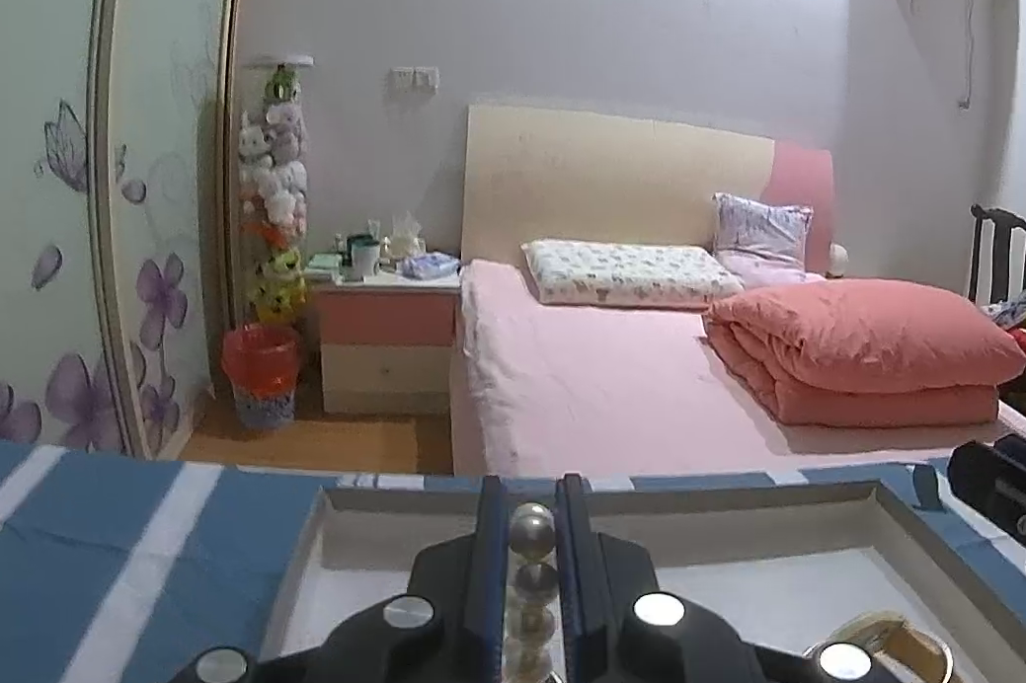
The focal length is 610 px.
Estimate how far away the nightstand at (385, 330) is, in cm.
196.8
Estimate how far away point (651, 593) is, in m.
0.087
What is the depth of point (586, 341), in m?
1.491
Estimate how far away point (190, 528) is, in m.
0.281
